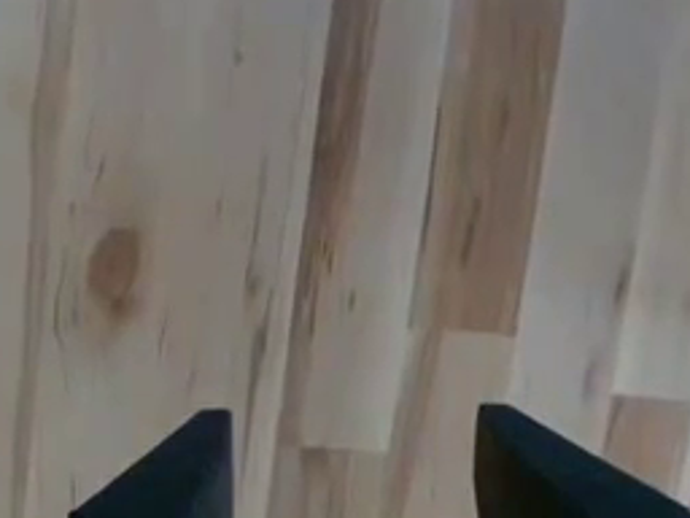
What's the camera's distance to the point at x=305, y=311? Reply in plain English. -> As far as I can tell, the point at x=305, y=311 is 32.2 cm from the camera.
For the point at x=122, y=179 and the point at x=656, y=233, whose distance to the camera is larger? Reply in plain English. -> Between the point at x=122, y=179 and the point at x=656, y=233, the one lying at greater depth is the point at x=656, y=233.
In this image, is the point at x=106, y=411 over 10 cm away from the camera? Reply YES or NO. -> YES.
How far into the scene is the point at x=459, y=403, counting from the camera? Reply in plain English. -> The point at x=459, y=403 is at a depth of 33.9 cm.
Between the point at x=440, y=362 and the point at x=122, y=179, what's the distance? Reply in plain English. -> As the crow flies, the point at x=440, y=362 to the point at x=122, y=179 is 13.7 cm.
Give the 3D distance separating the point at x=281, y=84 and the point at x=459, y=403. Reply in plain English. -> The straight-line distance between the point at x=281, y=84 and the point at x=459, y=403 is 13.7 cm.
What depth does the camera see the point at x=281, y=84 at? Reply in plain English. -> The z-distance from the camera to the point at x=281, y=84 is 31.4 cm.
